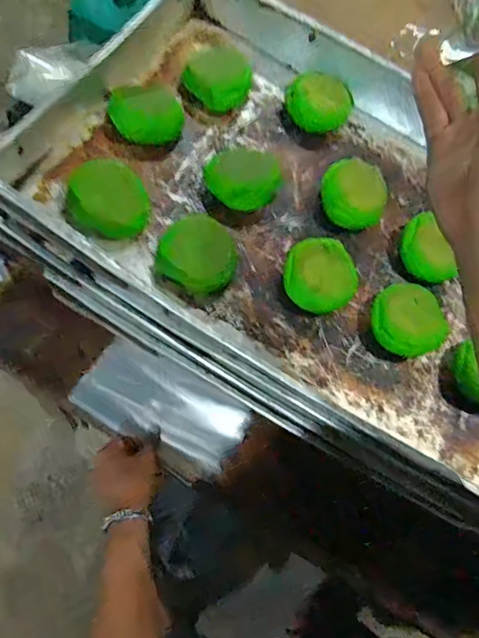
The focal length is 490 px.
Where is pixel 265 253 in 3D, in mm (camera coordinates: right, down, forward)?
(27, -69, 547)

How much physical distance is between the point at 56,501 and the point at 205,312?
0.999 m

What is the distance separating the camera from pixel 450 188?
356 mm

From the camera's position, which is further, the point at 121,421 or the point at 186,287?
the point at 121,421

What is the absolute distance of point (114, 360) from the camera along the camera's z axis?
64.2 centimetres

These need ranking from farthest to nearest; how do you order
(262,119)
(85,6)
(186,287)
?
1. (85,6)
2. (262,119)
3. (186,287)

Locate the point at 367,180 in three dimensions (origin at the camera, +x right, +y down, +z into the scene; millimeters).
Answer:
(137, -146, 558)

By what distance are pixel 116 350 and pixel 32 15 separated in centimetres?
182.4

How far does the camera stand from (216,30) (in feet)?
2.150

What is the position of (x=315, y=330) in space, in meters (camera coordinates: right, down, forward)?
(0.078, 0.014, 0.522)

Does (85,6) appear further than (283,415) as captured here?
Yes

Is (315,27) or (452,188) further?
(315,27)

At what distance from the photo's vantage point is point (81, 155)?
0.546 metres

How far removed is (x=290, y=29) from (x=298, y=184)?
7.76 inches

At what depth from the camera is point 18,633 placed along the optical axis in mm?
1073

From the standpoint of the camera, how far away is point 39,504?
1213 mm

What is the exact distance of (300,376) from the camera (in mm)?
490

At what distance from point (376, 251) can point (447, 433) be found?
0.213 m

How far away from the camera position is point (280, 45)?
25.36 inches

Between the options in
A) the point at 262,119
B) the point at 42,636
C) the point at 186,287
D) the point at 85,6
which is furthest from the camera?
the point at 85,6

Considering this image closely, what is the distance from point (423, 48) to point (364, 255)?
235mm

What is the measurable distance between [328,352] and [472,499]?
0.605ft

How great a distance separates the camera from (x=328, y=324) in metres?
0.530
